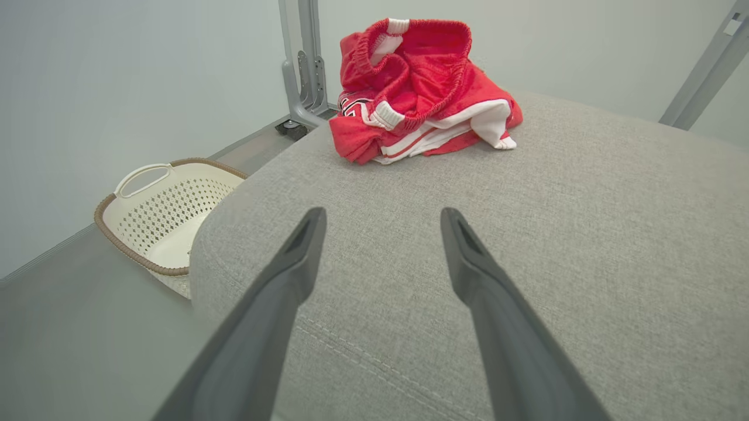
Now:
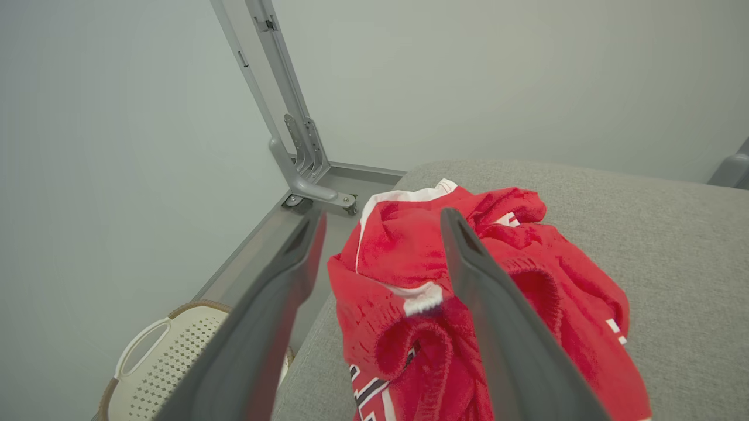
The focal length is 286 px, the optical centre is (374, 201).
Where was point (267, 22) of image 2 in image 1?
out of view
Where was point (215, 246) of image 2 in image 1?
[218, 131]
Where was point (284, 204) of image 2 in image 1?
[281, 126]
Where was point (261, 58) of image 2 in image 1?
out of view
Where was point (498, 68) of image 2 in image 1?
[481, 34]
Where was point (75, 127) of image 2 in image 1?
out of view
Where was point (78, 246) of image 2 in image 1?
[119, 72]
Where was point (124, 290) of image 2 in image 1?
[141, 130]
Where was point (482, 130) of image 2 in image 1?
hidden
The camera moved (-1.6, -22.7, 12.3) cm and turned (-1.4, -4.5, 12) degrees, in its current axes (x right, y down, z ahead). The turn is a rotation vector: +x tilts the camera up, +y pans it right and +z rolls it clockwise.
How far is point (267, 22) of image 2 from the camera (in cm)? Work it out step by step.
Same point in image 1: out of view, so can't triangulate
Depth by eye ≈ 67.5 cm
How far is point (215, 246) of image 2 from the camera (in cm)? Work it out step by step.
Same point in image 1: (218, 131)
Lens distortion: small
Corrected for the turn = (218, 131) rotated by (1.4, 4.5, -12) degrees = (234, 157)
Disparity in y = 157 - 246 = -89 px
Pixels from centre = 157 - 201 = -44 px
Depth = (focal length × move down - pixels from centre × move ahead) / disparity = (286 × (-22.7) - (-44) × 12.3) / (-89) = (-6492.2 - (-541.2)) / (-89) = -5951 / (-89) = 66.9 cm
